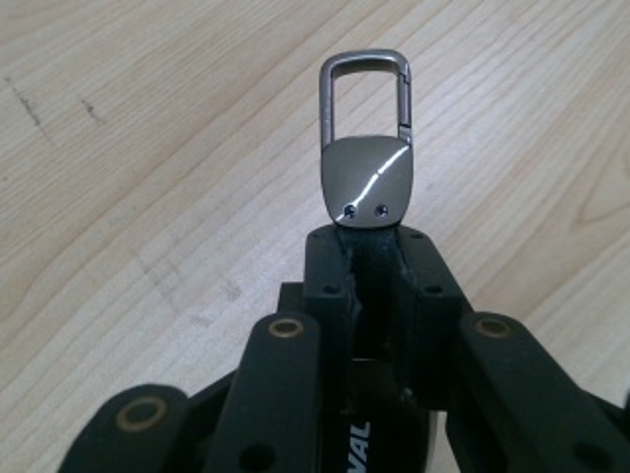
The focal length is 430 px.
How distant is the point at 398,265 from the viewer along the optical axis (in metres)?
0.092

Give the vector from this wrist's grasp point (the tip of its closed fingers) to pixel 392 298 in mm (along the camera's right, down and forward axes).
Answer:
(6, 6, -17)

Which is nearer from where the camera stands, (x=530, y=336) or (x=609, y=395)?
(x=530, y=336)

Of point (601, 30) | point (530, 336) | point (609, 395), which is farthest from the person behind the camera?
point (601, 30)

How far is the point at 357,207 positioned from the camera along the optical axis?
0.098 meters

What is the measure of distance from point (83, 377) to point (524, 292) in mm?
166

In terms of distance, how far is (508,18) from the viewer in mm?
180

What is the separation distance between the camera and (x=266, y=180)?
171mm

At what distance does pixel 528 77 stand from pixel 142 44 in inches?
6.51

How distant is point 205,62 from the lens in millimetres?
184

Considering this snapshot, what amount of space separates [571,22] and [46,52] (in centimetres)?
22.9

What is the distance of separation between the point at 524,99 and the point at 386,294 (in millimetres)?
121

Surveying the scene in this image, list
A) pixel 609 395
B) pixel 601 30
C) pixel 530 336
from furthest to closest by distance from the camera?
pixel 601 30, pixel 609 395, pixel 530 336

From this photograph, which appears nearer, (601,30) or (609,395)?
(609,395)

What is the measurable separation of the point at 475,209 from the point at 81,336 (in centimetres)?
15.8

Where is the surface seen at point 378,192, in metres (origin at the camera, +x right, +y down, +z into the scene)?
(0.015, -0.010, 0.097)

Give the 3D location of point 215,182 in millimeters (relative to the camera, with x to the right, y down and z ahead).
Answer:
(-40, -22, 172)

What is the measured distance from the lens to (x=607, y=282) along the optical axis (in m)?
0.155

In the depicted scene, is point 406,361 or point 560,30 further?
point 560,30

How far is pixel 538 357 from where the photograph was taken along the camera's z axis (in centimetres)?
6.4

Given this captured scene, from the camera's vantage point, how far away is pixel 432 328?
0.259 ft

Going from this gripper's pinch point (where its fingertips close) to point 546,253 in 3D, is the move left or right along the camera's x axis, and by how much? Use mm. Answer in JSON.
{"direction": "right", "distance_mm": 76}

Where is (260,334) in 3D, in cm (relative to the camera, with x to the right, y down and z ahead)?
(-0.9, 1.7, 7.3)

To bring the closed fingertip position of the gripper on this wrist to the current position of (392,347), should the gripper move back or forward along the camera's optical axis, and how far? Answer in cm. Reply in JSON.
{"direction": "back", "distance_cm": 1.9}

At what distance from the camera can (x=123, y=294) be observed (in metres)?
0.165

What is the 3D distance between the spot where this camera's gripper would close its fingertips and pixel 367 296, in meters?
0.013
